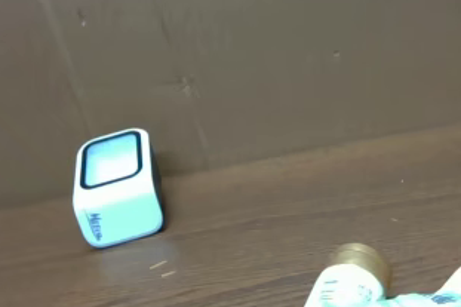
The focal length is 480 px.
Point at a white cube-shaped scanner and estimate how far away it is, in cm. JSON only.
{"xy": [116, 195], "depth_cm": 51.6}
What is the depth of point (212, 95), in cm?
62.6
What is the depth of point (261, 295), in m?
0.400
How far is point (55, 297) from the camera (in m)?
0.472
